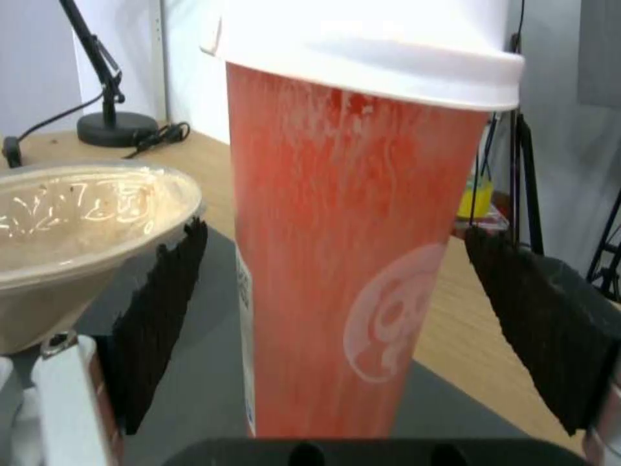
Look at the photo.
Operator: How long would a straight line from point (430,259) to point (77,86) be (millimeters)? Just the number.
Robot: 1229
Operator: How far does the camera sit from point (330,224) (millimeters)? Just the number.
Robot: 76
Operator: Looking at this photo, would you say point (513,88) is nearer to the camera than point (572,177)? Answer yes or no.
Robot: yes
